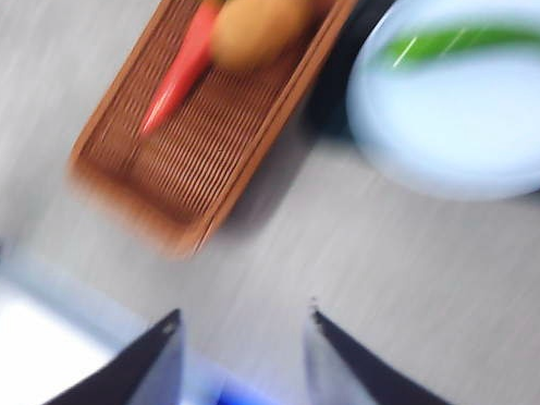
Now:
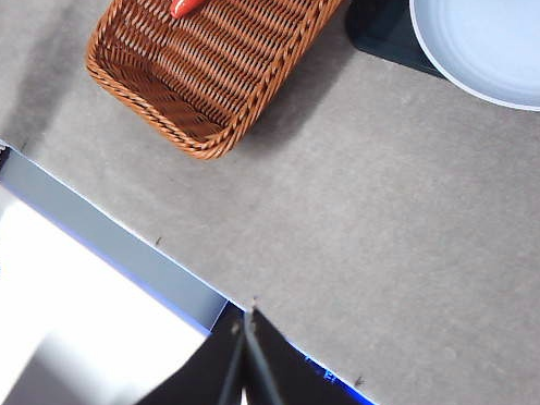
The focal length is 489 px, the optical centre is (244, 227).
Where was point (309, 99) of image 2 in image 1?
[274, 195]
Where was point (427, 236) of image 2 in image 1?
[399, 316]
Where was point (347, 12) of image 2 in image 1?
[302, 114]
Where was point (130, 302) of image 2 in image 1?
hidden
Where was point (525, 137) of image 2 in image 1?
[474, 214]
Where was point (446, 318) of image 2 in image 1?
hidden
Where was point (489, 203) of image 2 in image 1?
[452, 278]
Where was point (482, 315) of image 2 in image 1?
[463, 390]
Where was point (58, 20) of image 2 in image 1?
[39, 142]
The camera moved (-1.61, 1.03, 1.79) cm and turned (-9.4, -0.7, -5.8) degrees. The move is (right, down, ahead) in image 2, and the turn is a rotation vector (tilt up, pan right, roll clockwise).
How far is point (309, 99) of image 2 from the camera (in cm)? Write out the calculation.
In image 1: (274, 195)
Lens distortion: small
Without the rotation = (274, 195) rotated by (9.4, 0.7, 5.8) degrees = (288, 117)
Shift in x = 288 - 309 = -21 px
Pixels from centre = 288 - 244 = 44 px
Depth = (focal length * move right - pixels from centre * move ahead) / shift = (489 * (-1.61) - 44 * 1.79) / (-21) = (-787.29 - 78.76) / (-21) = -866.05 / (-21) = 41.2 cm
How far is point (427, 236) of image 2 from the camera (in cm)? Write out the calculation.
In image 1: (399, 316)
Lens distortion: small
Without the rotation = (399, 316) rotated by (9.4, 0.7, 5.8) degrees = (397, 250)
Shift in x = 397 - 427 = -30 px
Pixels from centre = 397 - 244 = 153 px
Depth = (focal length * move right - pixels from centre * move ahead) / shift = (489 * (-1.61) - 153 * 1.79) / (-30) = (-787.29 - 273.87) / (-30) = -1061.16 / (-30) = 35.4 cm
